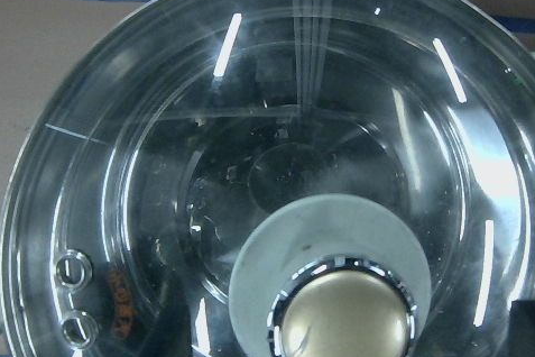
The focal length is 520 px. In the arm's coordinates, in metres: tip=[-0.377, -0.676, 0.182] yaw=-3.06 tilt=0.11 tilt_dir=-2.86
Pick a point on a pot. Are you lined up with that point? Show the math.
Pot: at (371, 238)
Where the gripper would land: (346, 315)
Gap right in the picture ~ 0.009 m
Gap up in the picture ~ 0.022 m
Picture right, in the arm's axes = (cos(yaw), sin(yaw)) = (cos(-3.06), sin(-3.06)) = (-0.997, -0.082)
Picture up, in the arm's axes = (-sin(yaw), cos(yaw)) = (0.082, -0.997)
Move = gap right * picture right + gap up * picture up = 0.009 * (-0.997, -0.082) + 0.022 * (0.082, -0.997) = (-0.007, -0.023) m
Goal = tip + move = (-0.377, -0.676) + (-0.007, -0.023) = (-0.384, -0.699) m
Distance to move = sqrt((-0.007)**2 + (-0.023)**2) = 0.024 m
Lined up (within 0.02 m)? 0.024 >= 0.02, so no
